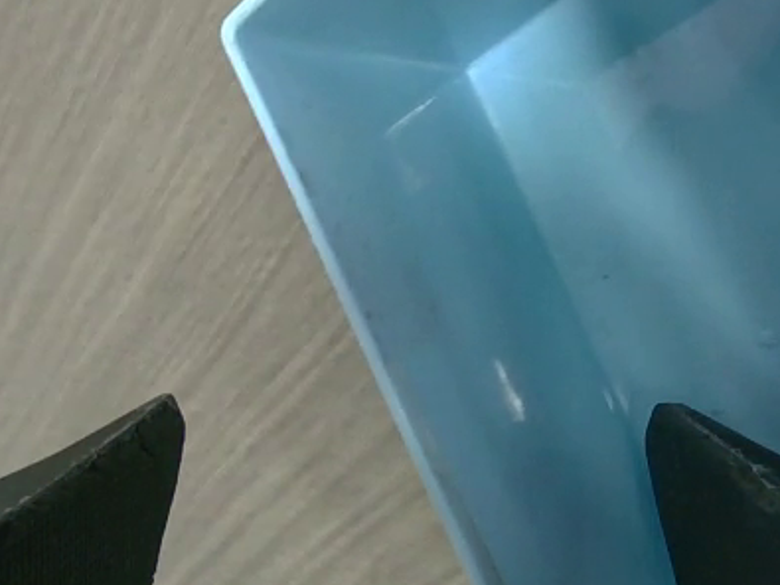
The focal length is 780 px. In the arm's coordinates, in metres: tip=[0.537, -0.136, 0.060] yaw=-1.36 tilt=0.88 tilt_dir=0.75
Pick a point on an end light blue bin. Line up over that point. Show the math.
End light blue bin: pixel (597, 236)
Spot straight below the gripper: (511, 375)
Gap right in the picture ≈ 0.020 m
Gap up in the picture ≈ 0.032 m
Picture right, in the arm's axes = (cos(yaw), sin(yaw)) = (cos(-1.36), sin(-1.36)) = (0.209, -0.978)
Picture up, in the arm's axes = (-sin(yaw), cos(yaw)) = (0.978, 0.209)
Move = gap right × picture right + gap up × picture up = 0.020 × (0.209, -0.978) + 0.032 × (0.978, 0.209) = (0.035, -0.013) m
Target = tip + move = (0.537, -0.136) + (0.035, -0.013) = (0.572, -0.149) m
Length of the move = √(0.035² + (-0.013)²) = 0.037 m
Lined up before the move (within 0.02 m)? 0.037 ≥ 0.02, so no
